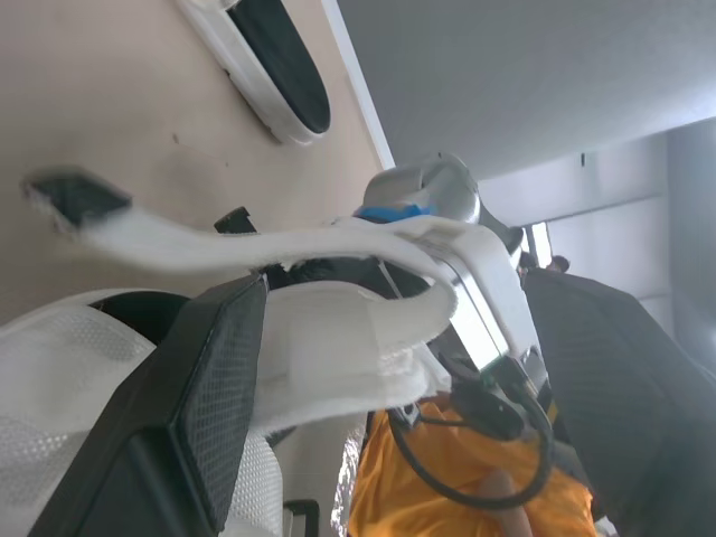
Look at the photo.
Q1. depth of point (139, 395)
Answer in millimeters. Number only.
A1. 61

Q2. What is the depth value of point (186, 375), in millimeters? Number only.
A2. 62

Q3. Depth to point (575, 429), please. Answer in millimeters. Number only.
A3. 81

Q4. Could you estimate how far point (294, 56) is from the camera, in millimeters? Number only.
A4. 321

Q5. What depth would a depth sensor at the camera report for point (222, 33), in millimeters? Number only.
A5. 248

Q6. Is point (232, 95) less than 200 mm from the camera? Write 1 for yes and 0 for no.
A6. 0

